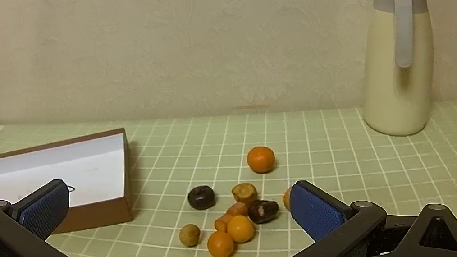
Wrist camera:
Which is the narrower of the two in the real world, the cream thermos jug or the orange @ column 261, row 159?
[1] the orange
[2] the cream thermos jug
[1]
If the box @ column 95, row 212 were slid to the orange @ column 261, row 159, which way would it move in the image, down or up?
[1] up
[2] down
[1]
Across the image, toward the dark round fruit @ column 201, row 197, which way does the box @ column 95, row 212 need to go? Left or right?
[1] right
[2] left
[1]
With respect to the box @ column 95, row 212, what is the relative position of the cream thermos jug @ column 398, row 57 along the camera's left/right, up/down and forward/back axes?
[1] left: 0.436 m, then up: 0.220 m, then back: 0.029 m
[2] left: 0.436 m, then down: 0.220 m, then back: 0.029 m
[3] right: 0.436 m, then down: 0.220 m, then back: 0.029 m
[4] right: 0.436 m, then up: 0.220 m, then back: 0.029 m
[4]
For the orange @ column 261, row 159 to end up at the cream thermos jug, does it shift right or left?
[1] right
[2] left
[1]
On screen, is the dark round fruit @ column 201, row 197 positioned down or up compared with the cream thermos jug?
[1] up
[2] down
[2]
